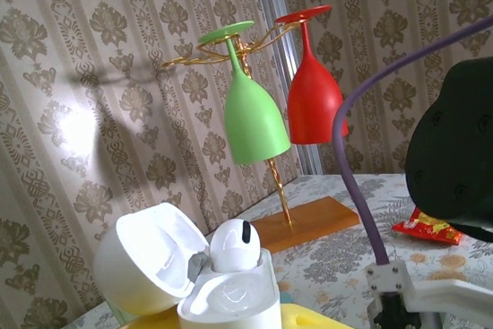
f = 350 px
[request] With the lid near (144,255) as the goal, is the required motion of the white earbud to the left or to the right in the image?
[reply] left
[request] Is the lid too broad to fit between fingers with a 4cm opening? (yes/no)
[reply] no
